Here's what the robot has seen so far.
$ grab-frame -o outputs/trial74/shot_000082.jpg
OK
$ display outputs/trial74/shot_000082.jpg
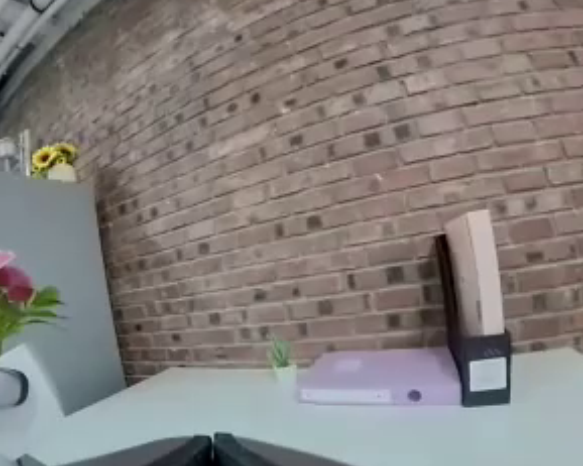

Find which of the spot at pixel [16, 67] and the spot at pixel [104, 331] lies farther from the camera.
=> the spot at pixel [16, 67]
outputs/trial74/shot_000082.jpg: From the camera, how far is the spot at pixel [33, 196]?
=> 79.2cm
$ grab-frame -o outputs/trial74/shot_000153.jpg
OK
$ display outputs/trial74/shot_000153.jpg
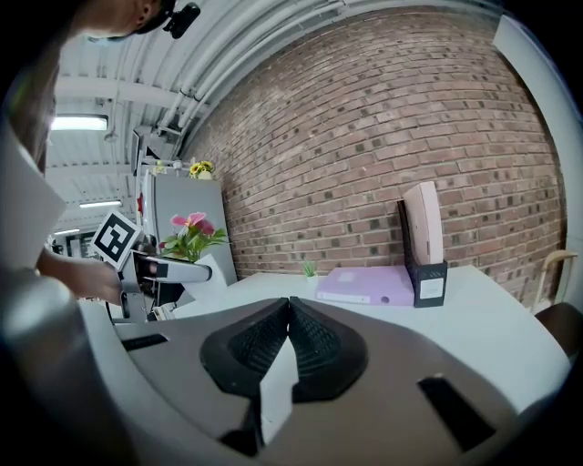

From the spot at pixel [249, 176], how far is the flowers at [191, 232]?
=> 82.9cm
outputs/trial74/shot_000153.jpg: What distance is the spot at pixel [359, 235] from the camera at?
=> 59.9cm
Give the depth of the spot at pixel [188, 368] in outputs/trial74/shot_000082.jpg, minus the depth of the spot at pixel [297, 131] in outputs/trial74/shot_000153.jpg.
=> 26.6cm
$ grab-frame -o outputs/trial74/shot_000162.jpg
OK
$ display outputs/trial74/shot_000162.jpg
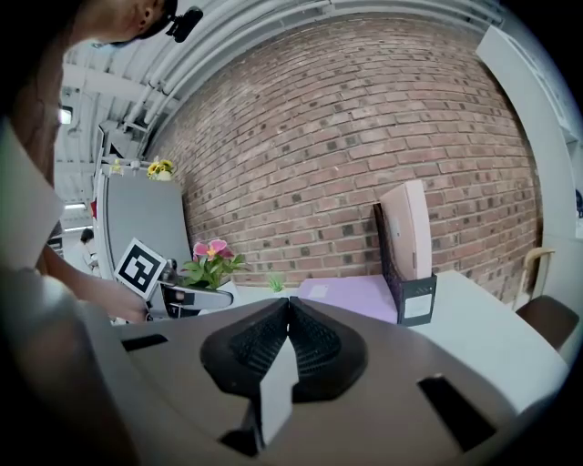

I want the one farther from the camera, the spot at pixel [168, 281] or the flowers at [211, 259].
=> the flowers at [211, 259]
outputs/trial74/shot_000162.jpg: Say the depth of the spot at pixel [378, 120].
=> 41.7cm
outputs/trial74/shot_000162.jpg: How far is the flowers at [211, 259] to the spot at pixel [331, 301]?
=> 35.0cm
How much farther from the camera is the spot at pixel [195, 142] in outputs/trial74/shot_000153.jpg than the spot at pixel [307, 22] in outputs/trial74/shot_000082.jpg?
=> 55.2cm
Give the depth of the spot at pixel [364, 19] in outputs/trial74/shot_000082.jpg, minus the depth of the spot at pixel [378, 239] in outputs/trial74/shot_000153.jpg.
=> 28.4cm
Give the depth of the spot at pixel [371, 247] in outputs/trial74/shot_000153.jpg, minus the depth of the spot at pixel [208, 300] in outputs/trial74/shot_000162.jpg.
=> 38.9cm
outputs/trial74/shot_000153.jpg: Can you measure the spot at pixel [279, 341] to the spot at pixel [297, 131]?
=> 88.4cm
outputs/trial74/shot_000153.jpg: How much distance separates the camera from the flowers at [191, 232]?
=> 20.3cm
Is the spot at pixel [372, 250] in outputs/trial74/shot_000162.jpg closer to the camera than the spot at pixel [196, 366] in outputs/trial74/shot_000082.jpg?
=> yes
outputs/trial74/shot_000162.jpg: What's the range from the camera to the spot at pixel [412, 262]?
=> 24.3cm
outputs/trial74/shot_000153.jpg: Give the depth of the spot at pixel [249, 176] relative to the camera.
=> 92.0cm
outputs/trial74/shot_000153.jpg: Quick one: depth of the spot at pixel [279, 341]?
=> 9.3cm
